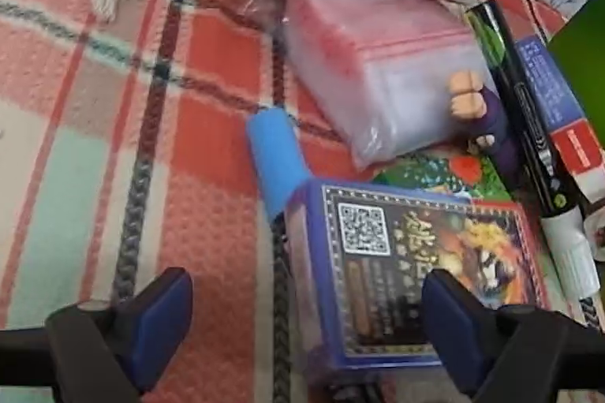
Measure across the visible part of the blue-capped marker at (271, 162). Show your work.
Actual size ≈ 1.7 cm
Opposite edges: (254, 167), (303, 155)
Size in pixels = √((303 - 254)² + (167 - 155)²) = 50 px
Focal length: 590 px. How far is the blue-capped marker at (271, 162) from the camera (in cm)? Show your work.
Distance from the camera = focal length × actual size / size in pixels = 590 × 1.7 / 50 = 20.1 cm
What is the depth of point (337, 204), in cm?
17.1
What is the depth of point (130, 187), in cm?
18.0
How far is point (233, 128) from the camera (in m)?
0.214
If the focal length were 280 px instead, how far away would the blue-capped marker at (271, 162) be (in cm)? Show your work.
Distance from the camera = focal length × actual size / size in pixels = 280 × 1.7 / 50 = 9.5 cm
